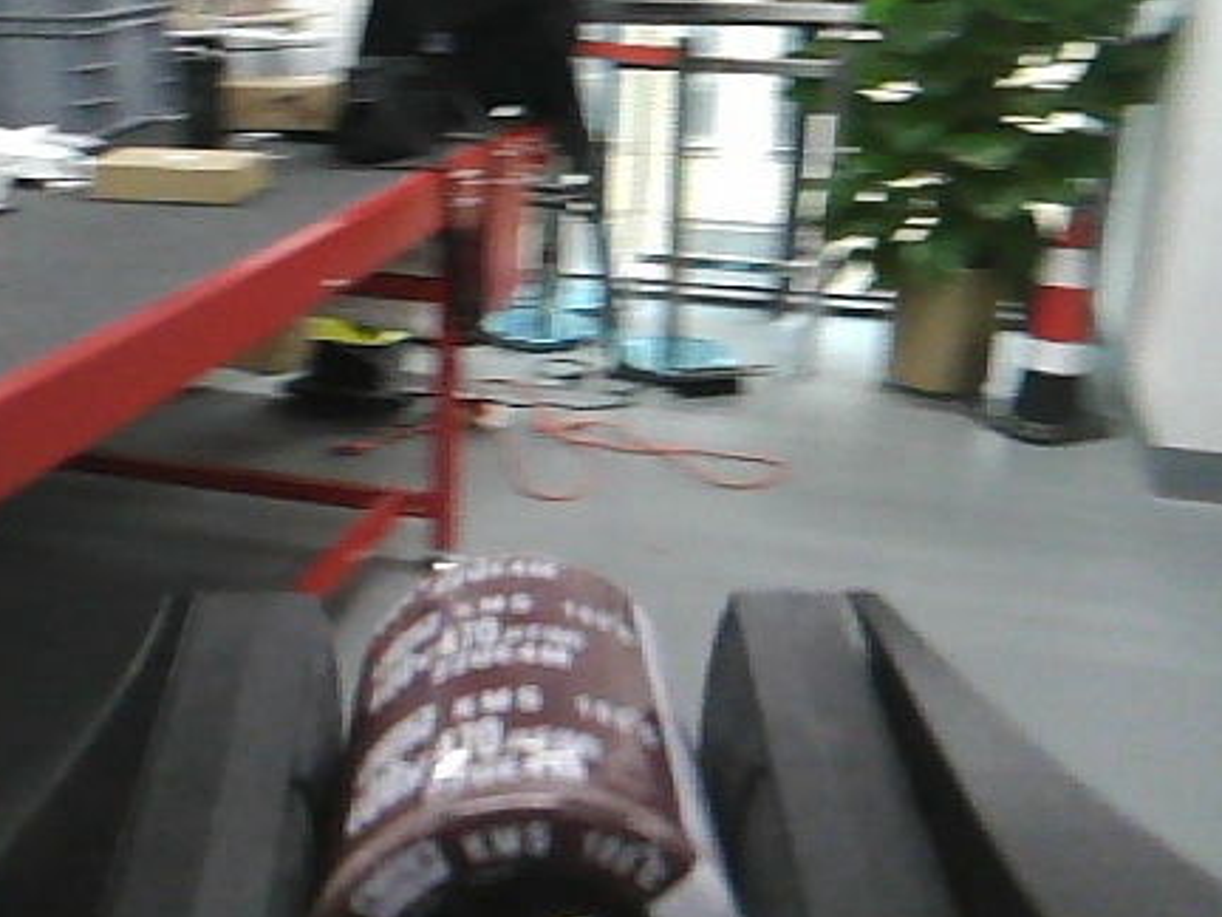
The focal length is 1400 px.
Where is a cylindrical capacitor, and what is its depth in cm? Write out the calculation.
Location: (524, 884)
Edges: (346, 798), (700, 798)
Apparent size = 700 − 346 = 354 px
Real size ≈ 2.3 cm
Distance from the camera = focal length × real size / apparent size = 1400 × 2.3 / 354 = 9.1 cm
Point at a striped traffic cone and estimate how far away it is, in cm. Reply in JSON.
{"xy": [1033, 414], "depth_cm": 310.8}
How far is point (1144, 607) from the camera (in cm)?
239.1
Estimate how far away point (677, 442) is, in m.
3.06
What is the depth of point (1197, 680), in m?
2.19
